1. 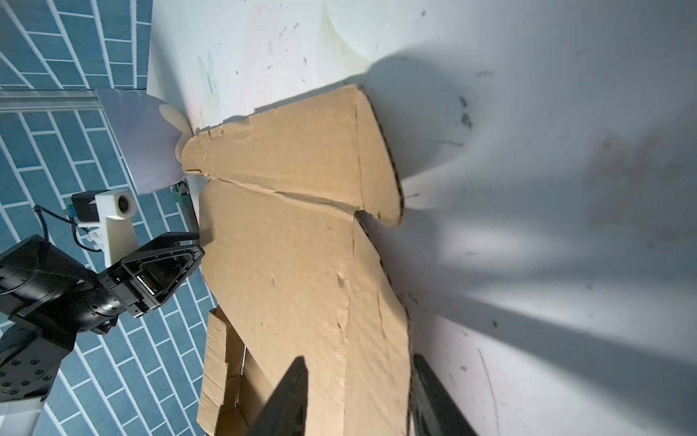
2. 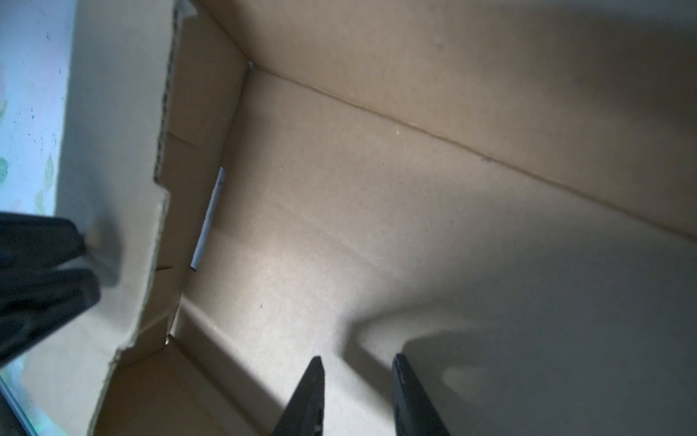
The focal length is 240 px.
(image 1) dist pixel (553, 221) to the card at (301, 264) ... 13.2 cm
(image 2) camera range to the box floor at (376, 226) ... 9.7 cm
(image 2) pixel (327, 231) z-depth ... 10.6 cm
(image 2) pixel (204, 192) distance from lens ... 12.4 cm
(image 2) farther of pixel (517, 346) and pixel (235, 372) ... pixel (235, 372)
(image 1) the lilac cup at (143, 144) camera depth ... 28.1 cm
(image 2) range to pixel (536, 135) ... 6.3 cm
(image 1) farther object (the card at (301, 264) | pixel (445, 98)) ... the card at (301, 264)
